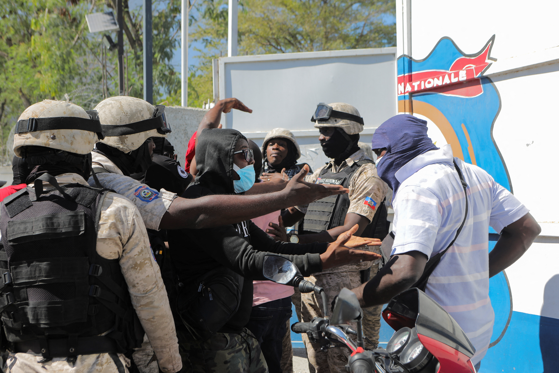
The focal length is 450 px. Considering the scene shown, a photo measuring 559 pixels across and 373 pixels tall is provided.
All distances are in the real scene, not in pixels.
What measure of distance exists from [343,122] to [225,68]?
2749mm

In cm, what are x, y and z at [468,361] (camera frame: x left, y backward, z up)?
(-61, -144, -56)

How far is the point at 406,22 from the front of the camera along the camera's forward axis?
156 inches

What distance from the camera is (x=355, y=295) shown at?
1313mm

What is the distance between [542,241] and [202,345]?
2333 millimetres

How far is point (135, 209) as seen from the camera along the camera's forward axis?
1.76 m

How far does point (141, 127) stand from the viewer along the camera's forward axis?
2.28 meters

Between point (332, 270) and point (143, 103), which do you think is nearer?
point (143, 103)

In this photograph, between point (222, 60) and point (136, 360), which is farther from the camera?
point (222, 60)

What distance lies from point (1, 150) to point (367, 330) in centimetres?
2179

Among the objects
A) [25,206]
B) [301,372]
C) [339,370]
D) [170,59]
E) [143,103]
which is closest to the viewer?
[25,206]

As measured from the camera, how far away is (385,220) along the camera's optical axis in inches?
151

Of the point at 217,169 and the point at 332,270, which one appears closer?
the point at 217,169

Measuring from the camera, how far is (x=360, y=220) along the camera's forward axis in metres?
3.40

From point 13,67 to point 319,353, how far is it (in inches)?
860

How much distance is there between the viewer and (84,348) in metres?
1.65

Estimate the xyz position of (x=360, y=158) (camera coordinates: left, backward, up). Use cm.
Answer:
(-68, -375, 24)

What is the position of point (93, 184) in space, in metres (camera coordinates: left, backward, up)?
(0.78, -1.87, 0.01)

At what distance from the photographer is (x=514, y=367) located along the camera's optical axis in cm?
317

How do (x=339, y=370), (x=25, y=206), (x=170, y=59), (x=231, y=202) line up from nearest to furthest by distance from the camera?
(x=25, y=206) < (x=231, y=202) < (x=339, y=370) < (x=170, y=59)

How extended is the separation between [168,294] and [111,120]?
0.92 metres

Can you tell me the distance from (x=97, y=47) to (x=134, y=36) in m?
1.87

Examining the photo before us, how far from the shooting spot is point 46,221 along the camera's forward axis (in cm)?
162
